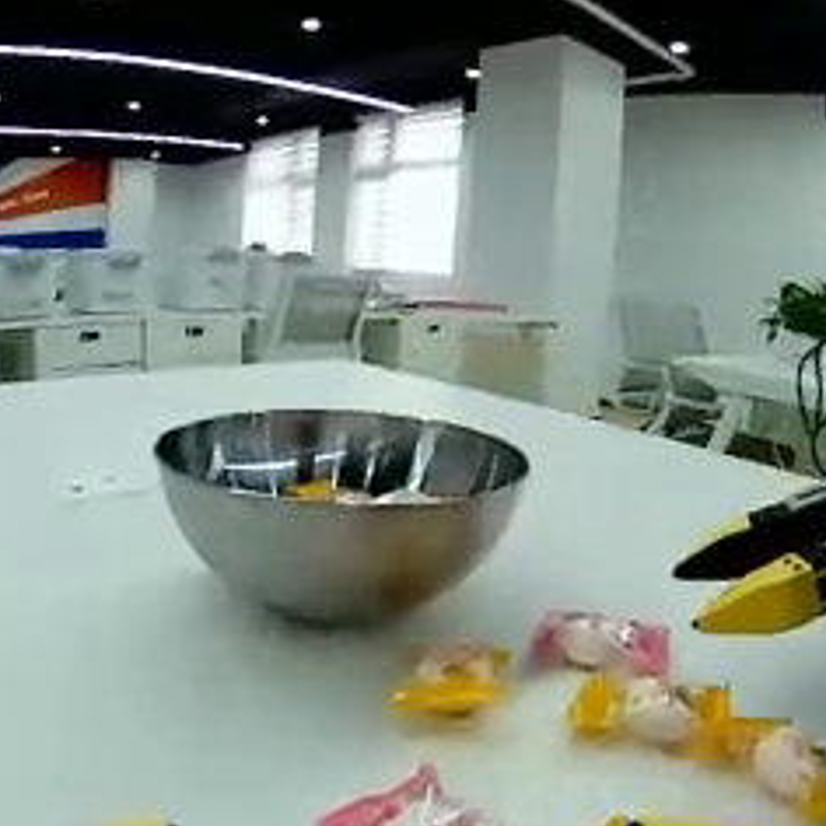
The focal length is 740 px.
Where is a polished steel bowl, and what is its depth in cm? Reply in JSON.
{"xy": [253, 526], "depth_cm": 31.1}
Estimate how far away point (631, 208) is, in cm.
504.2
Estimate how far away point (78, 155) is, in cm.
607.4
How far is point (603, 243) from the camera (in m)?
4.48
